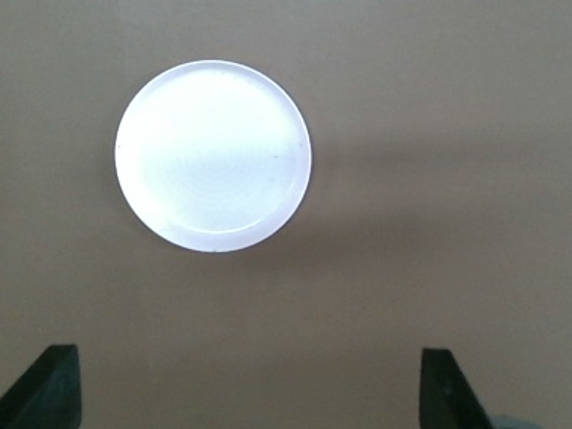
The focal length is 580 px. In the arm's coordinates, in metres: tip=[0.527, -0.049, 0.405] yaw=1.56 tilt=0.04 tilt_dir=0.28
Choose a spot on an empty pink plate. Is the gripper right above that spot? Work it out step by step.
Empty pink plate: at (215, 156)
Where the gripper would land: (275, 150)
Error right in the picture ≈ -0.058 m
Error up in the picture ≈ -0.006 m
Picture right, in the arm's axes = (cos(yaw), sin(yaw)) = (cos(1.56), sin(1.56)) = (0.011, 1.000)
Picture up, in the arm's axes = (-sin(yaw), cos(yaw)) = (-1.000, 0.011)
Move = error right · picture right + error up · picture up = -0.058 · (0.011, 1.000) + (-0.006) · (-1.000, 0.011) = (0.005, -0.058) m
Goal = tip + move = (0.527, -0.049) + (0.005, -0.058) = (0.532, -0.107) m
Distance to move = √(0.005² + (-0.058)²) = 0.058 m
Lined up (within 0.02 m)? 0.058 ≥ 0.02, so no
